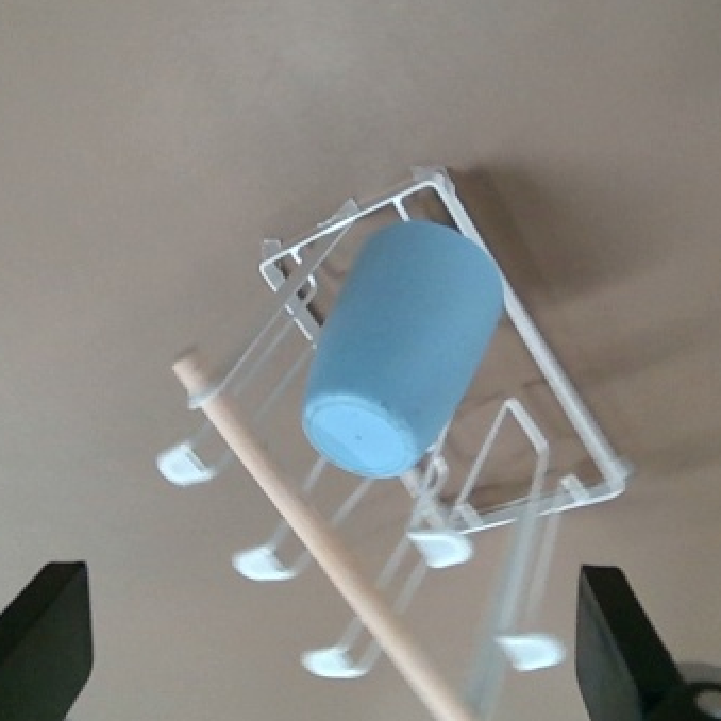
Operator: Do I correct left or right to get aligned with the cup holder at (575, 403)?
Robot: Right.
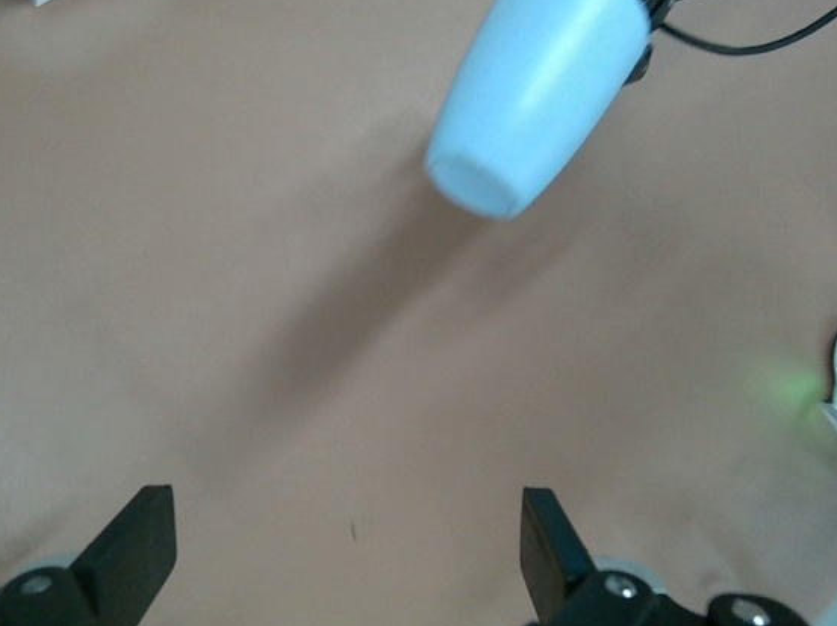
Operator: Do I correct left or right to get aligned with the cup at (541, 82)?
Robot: Right.
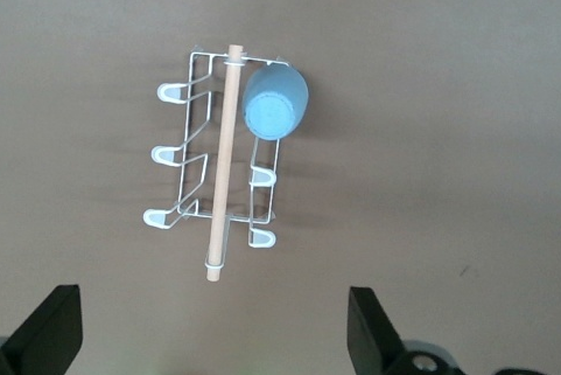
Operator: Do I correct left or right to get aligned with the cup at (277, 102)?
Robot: Right.
